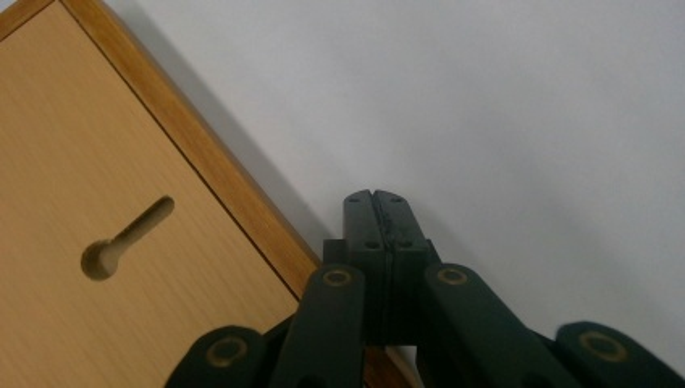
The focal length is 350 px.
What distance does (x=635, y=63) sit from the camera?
0.377 ft

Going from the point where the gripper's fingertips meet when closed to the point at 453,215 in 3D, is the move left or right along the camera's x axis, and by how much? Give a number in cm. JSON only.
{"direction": "right", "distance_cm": 2.6}

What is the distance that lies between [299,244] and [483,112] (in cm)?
7.4

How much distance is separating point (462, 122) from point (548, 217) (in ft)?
0.132

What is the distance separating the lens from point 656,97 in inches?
4.45

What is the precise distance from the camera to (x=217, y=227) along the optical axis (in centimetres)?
11.0

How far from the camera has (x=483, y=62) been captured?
11.8cm

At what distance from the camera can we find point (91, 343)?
0.355 feet

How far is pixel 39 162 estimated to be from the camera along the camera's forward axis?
116mm

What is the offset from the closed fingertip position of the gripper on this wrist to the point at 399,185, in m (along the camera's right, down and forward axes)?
(0.010, -0.011, 0.001)

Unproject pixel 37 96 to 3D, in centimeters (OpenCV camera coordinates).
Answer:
(-10.3, -3.4, 11.9)

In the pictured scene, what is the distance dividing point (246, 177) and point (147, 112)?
41mm

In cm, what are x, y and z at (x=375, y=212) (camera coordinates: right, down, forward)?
(0.9, 0.4, 8.9)

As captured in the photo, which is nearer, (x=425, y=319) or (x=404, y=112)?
(x=425, y=319)

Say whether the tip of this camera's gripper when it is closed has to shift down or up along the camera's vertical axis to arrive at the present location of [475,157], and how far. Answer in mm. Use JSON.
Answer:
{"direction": "up", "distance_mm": 20}

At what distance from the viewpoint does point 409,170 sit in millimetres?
114

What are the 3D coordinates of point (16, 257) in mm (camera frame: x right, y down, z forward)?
(-105, 20, 113)

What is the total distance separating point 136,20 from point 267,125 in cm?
6.6

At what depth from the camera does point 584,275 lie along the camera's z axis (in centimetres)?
10.6

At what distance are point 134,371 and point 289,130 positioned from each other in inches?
3.52

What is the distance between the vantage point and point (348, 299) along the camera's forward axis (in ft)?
0.214

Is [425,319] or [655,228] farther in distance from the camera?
[655,228]

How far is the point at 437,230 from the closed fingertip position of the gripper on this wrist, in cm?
2.2

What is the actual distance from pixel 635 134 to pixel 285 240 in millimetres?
116
